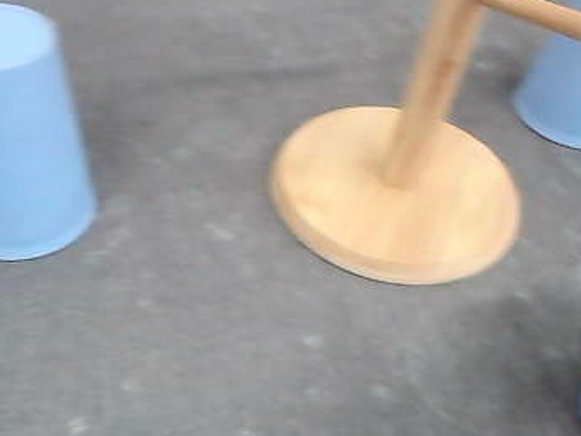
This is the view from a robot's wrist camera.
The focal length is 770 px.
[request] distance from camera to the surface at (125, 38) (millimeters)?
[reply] Around 578 millimeters
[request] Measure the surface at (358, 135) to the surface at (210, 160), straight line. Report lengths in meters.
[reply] Around 0.097 meters
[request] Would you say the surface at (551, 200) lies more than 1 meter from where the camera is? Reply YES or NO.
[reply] NO
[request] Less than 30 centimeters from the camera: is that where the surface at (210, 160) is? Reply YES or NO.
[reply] NO
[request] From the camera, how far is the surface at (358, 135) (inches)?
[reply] Around 19.9 inches
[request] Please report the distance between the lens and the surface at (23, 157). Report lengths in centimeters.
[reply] Around 37.8 centimeters
